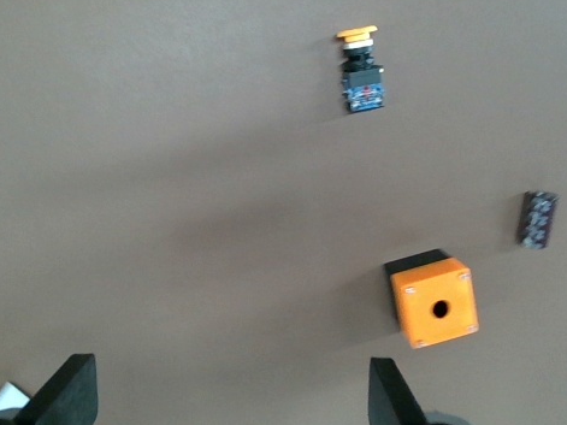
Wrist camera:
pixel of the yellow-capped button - (361, 71)
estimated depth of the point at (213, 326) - 545 mm
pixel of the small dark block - (539, 220)
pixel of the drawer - Can't see any drawer
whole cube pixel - (433, 301)
